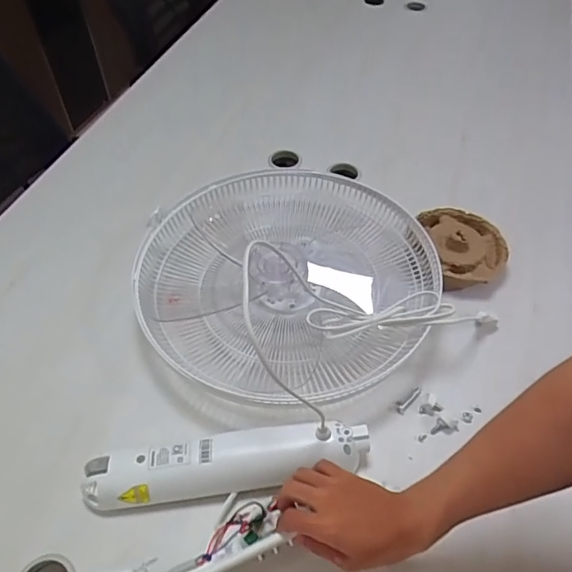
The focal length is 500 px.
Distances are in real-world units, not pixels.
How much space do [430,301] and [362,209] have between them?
0.244 metres

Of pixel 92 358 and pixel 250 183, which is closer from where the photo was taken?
pixel 92 358

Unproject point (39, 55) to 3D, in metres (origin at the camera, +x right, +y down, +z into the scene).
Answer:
(-0.871, -0.816, 1.772)

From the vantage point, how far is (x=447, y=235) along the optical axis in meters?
0.828

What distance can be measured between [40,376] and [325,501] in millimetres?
466

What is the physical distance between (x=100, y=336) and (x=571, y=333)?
737 mm

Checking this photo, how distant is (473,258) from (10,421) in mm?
736

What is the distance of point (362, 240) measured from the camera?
82.7 centimetres

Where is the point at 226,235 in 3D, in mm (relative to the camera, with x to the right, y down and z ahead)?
(-100, -86, 847)

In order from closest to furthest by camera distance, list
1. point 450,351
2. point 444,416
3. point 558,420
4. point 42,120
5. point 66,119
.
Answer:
point 558,420 < point 444,416 < point 450,351 < point 42,120 < point 66,119

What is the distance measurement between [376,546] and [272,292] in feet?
1.214

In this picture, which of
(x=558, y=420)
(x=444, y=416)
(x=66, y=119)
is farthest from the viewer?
(x=66, y=119)

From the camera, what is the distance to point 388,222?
0.826 metres

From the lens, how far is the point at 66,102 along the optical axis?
194.8 centimetres

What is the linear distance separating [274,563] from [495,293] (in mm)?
515

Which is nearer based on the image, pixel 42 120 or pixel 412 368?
pixel 412 368

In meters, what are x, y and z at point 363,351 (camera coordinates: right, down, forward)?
(0.110, 0.094, 0.713)

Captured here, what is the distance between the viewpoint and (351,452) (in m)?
0.602

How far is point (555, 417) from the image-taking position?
1.336 feet

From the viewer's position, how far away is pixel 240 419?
674 millimetres

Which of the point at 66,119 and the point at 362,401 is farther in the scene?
the point at 66,119

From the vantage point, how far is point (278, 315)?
2.464ft

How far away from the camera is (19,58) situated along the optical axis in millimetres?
1772
